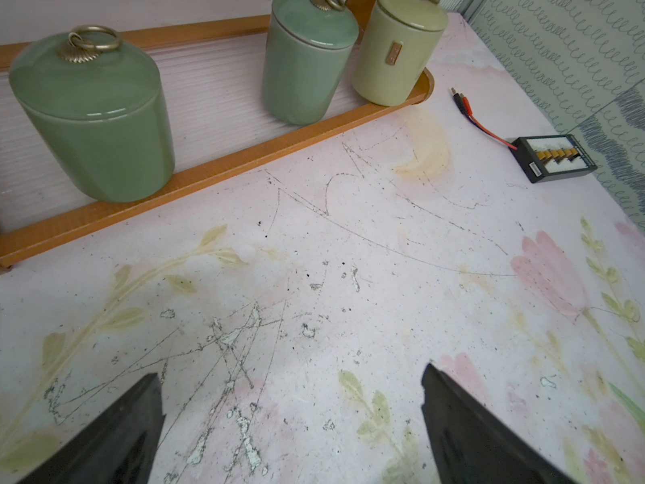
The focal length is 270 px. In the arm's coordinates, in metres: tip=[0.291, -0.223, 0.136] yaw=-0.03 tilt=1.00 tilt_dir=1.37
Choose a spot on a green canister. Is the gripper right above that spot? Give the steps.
Green canister: at (83, 79)
Spot straight below the gripper: (252, 392)
Gap right in the image ≈ -0.114 m
Gap up in the image ≈ 0.137 m
Image right, in the arm's axes = (cos(yaw), sin(yaw)) = (cos(-0.03), sin(-0.03)) = (1.000, -0.030)
Image up, in the arm's axes = (-sin(yaw), cos(yaw)) = (0.030, 1.000)
Move = gap right · image right + gap up · image up = -0.114 · (1.000, -0.030) + 0.137 · (0.030, 1.000) = (-0.110, 0.140) m
Target = tip + move = (0.291, -0.223) + (-0.110, 0.140) = (0.181, -0.083) m
Distance to move = √((-0.110)² + 0.140²) = 0.178 m
Lined up (within 0.02 m)? 0.178 ≥ 0.02, so no
